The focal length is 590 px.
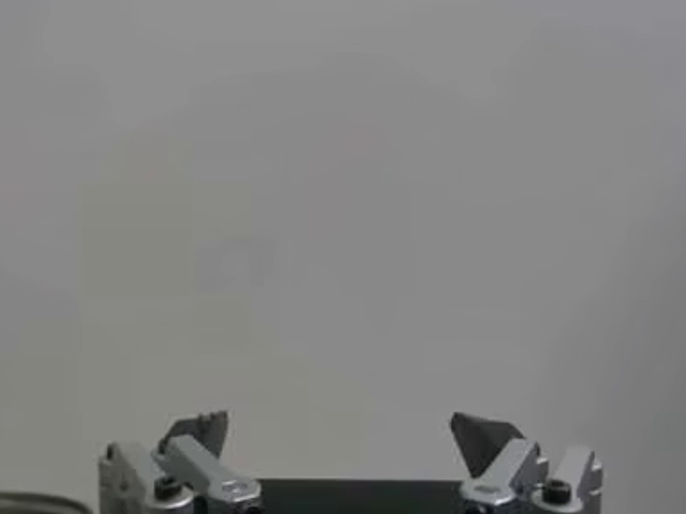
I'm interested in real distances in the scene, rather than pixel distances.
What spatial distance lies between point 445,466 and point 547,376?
0.140m

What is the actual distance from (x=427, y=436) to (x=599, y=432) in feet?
0.573

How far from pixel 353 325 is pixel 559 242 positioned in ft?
0.762

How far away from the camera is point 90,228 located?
0.642 meters

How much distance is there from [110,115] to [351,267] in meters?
0.323

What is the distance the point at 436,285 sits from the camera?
62.4cm

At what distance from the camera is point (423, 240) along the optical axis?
2.067 feet

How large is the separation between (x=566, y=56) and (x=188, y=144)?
1.382 ft

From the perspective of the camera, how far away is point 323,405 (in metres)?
0.611

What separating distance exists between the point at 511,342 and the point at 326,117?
0.311 metres

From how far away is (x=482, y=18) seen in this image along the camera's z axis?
0.656m

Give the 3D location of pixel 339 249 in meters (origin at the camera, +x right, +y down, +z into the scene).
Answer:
(-0.005, -0.007, 0.632)

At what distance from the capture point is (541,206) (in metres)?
0.631

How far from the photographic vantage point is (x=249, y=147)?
648mm

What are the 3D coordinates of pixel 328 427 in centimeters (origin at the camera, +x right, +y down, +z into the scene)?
(-1.6, 17.9, 60.8)

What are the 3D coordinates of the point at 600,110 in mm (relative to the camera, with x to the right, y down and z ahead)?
(273, -155, 644)

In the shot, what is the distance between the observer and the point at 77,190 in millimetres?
648

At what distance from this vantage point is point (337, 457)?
603mm
